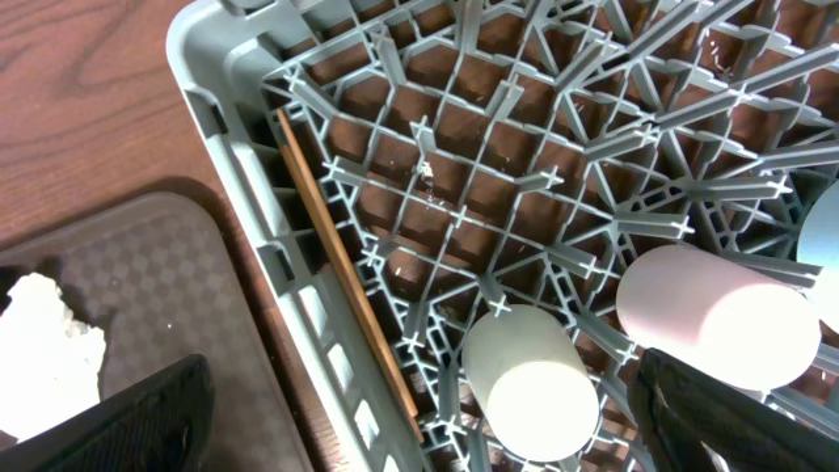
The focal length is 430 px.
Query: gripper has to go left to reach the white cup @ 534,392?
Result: no
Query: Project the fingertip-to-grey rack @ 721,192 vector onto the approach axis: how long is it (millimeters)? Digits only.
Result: 188
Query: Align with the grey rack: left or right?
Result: right
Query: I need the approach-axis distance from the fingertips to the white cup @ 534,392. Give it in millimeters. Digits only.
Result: 94
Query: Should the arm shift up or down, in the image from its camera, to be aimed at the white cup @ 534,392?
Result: down
